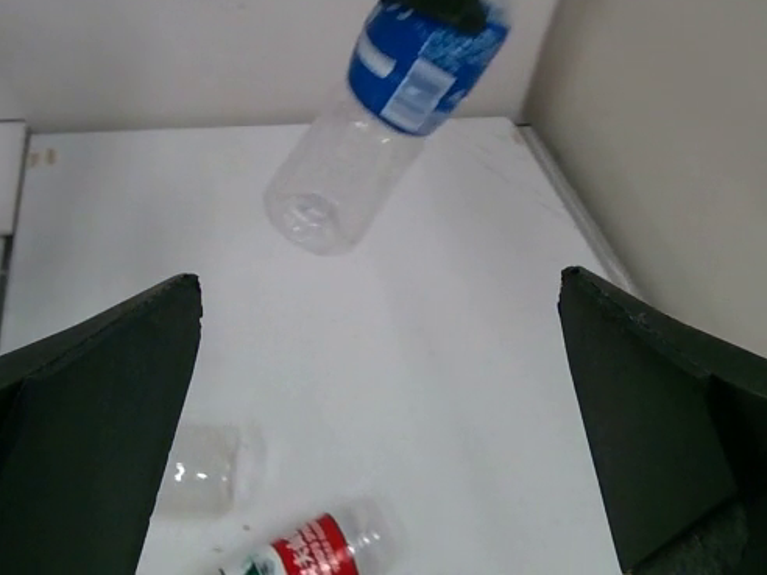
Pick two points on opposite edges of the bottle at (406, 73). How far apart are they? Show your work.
Real size ≈ 5.7 cm
Endpoints: (358, 38), (454, 108)
Size in pixels = √((454 − 358)² + (108 − 38)²) = 119 px
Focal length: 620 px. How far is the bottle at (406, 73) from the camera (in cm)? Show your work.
Distance = focal length × real size / size in pixels = 620 × 5.7 / 119 = 29.7 cm
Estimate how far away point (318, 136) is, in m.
0.336
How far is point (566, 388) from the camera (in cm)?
68.0
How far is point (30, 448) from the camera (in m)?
0.081
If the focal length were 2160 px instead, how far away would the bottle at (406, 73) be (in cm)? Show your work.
Distance = focal length × real size / size in pixels = 2160 × 5.7 / 119 = 103.5 cm
